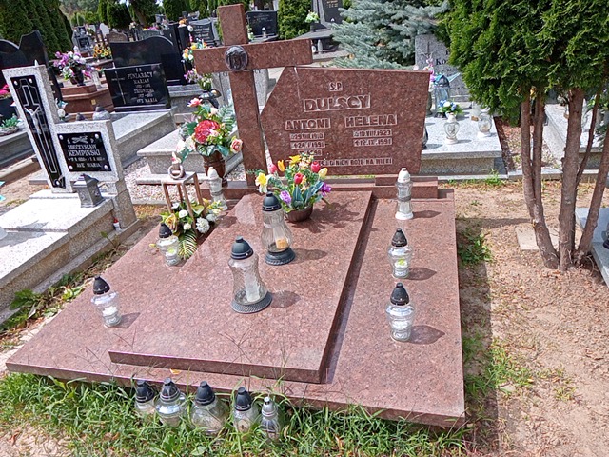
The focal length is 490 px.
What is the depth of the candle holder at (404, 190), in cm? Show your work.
Endpoints: (404, 167), (404, 220)
Actual span ≈ 31.3 cm
Apparent span = 220 − 167 = 53 px
Distance = focal length × actual span / apparent span = 490 × 31.3 / 53 = 289.4 cm
